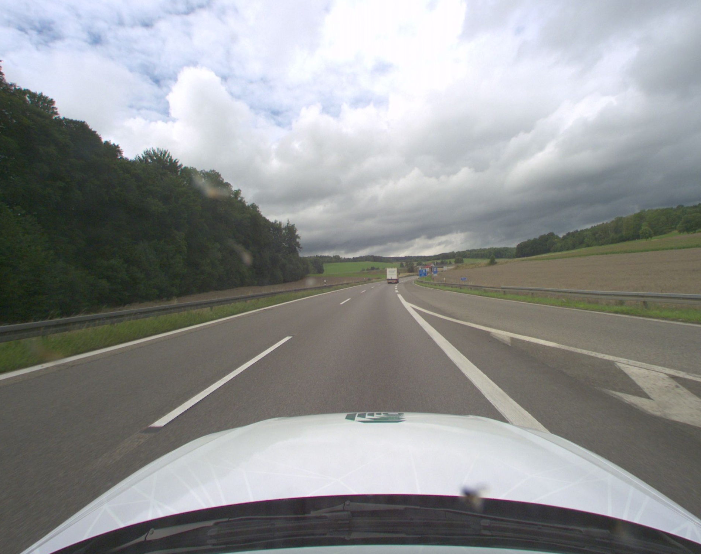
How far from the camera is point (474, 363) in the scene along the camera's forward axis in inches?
244

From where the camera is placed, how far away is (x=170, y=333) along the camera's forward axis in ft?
35.9

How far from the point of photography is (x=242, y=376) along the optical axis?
5780 millimetres

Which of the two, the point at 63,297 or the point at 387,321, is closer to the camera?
the point at 387,321

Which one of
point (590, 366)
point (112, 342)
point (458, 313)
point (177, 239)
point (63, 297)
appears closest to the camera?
point (590, 366)

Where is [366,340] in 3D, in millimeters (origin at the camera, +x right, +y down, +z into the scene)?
(418, 1534, 8718)

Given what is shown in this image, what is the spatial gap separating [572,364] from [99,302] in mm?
70440

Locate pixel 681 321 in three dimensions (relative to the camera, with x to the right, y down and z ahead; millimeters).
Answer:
(9760, 1306, 10012)

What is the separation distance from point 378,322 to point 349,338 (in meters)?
3.18

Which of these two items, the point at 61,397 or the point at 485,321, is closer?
the point at 61,397

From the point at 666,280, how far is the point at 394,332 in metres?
35.2

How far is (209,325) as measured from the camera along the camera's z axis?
12667 millimetres

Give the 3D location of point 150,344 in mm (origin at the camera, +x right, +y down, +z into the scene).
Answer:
(-4875, 1643, 9132)

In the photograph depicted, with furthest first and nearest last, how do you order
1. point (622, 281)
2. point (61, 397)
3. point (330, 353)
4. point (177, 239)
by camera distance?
point (177, 239)
point (622, 281)
point (330, 353)
point (61, 397)

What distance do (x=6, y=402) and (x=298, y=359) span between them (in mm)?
3998

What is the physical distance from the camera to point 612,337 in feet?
26.5

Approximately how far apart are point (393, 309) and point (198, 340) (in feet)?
32.1

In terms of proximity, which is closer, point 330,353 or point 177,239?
point 330,353

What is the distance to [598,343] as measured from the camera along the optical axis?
7.44 meters

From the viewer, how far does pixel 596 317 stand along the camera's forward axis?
1175 centimetres

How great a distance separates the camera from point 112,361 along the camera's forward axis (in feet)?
23.6

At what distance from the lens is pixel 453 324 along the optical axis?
1144cm

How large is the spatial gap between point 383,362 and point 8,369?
21.7 feet
